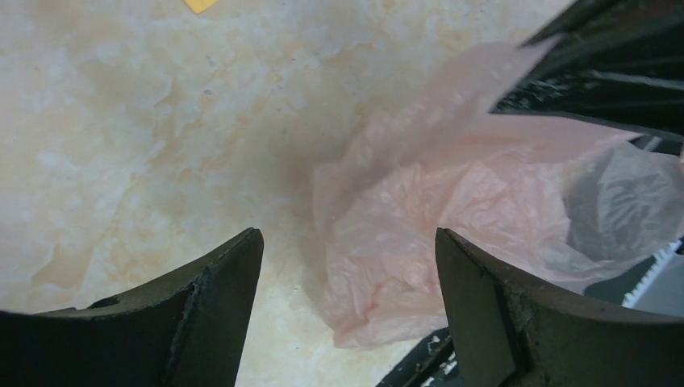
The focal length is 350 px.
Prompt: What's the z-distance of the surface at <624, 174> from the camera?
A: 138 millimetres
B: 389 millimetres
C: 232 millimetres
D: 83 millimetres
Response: B

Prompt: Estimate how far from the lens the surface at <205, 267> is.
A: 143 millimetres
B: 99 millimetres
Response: B

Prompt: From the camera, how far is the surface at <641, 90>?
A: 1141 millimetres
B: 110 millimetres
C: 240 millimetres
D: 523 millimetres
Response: B

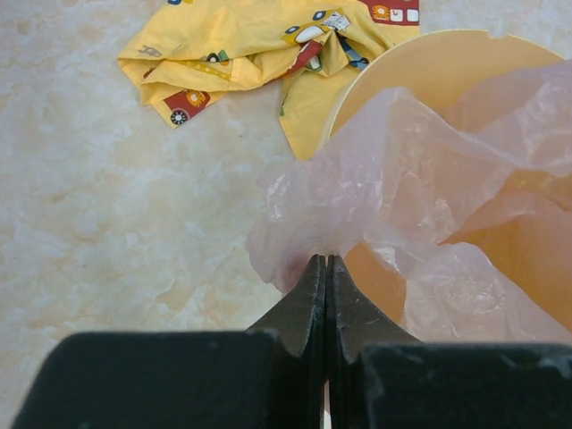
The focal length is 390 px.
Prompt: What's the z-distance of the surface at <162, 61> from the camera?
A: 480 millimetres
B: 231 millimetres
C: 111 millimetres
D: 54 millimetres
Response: A

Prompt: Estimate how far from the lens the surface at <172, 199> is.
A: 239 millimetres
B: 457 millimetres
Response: B

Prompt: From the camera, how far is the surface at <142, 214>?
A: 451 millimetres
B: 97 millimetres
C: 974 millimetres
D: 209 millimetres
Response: A

